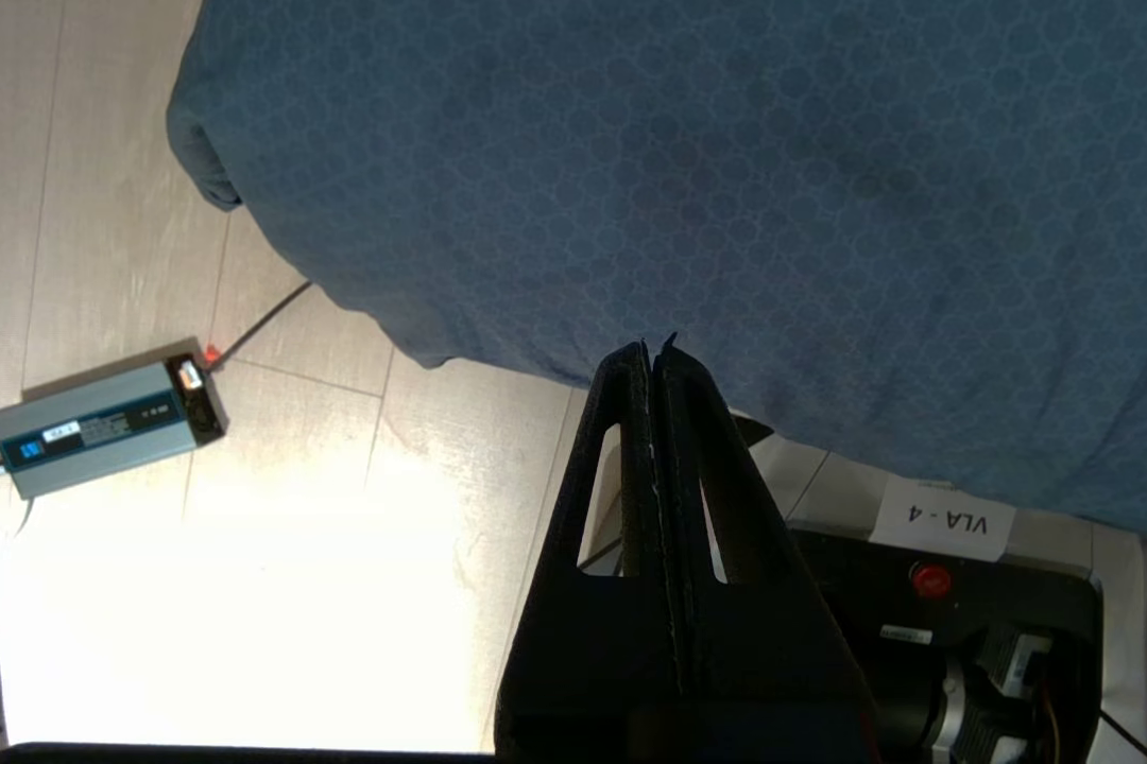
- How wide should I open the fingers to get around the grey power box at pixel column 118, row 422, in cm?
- 9.9 cm
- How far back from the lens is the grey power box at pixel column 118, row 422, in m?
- 0.726 m
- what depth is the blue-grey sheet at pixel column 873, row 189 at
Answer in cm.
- 16.8 cm
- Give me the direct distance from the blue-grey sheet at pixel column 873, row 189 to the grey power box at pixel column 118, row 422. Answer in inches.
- 31.5 in
